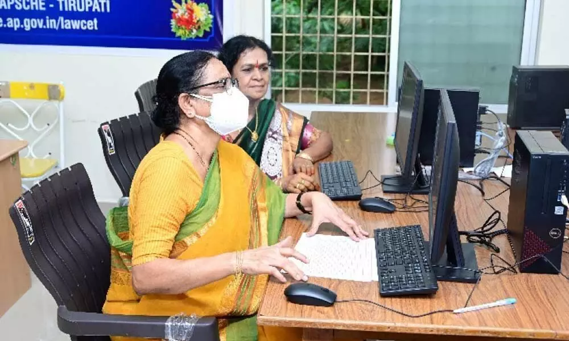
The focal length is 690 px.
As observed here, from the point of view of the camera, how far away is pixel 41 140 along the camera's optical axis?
405 cm

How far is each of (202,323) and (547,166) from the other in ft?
2.83

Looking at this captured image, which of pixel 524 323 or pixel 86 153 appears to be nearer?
pixel 524 323

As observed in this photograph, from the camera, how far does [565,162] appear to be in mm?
1571

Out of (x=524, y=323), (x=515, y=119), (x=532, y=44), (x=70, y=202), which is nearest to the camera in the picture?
(x=524, y=323)

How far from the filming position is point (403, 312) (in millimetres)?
1479

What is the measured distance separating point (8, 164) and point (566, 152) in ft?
7.39

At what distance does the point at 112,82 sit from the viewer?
396 centimetres

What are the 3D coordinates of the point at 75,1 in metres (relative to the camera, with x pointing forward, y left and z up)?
(3.91, 1.18, 0.95)

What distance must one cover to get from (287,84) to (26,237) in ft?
8.68

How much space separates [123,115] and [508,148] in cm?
219

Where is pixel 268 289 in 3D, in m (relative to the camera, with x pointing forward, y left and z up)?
(1.60, 0.04, -0.27)

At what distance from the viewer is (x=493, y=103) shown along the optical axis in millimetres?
3936

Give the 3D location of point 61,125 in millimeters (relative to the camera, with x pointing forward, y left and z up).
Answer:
(3818, 1233, 250)

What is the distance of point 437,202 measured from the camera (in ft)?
4.98

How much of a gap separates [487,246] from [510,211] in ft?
0.37

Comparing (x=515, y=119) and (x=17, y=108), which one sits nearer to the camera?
(x=515, y=119)

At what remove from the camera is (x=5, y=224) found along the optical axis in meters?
2.91

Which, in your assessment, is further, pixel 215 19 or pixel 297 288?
pixel 215 19

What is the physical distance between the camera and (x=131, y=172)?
8.25 ft

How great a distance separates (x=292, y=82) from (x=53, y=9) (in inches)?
55.7

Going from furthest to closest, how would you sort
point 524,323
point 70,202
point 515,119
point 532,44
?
point 532,44 → point 515,119 → point 70,202 → point 524,323

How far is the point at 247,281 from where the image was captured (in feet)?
6.00
